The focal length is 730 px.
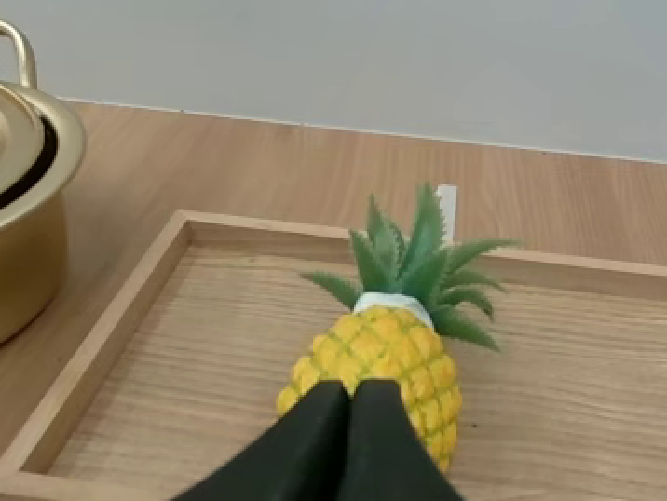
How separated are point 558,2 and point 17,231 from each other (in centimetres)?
31.0

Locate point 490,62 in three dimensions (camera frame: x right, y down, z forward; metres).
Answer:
(0.099, -0.119, 0.442)

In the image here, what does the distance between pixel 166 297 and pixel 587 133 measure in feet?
0.943

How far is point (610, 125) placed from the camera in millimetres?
452

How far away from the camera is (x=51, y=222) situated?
0.321 metres

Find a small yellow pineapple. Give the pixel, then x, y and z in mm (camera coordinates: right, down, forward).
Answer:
(386, 341), at (17, 28, 226)

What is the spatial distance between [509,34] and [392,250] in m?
0.218

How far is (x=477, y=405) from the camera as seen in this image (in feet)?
0.923

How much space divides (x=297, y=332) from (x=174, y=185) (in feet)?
0.512

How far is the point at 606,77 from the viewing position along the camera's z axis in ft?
1.415

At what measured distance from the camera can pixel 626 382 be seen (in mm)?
289

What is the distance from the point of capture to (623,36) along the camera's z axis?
41.2cm

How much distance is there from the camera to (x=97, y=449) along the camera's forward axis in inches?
10.58

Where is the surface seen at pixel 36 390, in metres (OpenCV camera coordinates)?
(-0.115, 0.055, 0.305)

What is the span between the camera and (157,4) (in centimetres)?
46.4

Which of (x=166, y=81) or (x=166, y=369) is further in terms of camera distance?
(x=166, y=81)

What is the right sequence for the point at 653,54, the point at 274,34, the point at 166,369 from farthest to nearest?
the point at 274,34
the point at 653,54
the point at 166,369
